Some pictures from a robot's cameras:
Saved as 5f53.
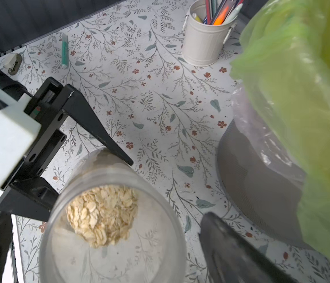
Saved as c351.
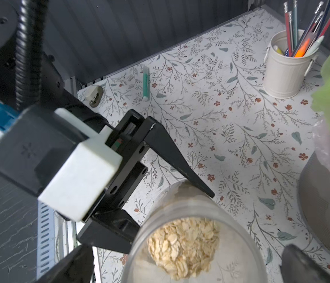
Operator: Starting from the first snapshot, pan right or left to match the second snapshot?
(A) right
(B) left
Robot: (B) left
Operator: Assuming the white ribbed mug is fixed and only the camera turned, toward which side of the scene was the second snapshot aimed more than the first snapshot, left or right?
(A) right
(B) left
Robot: (B) left
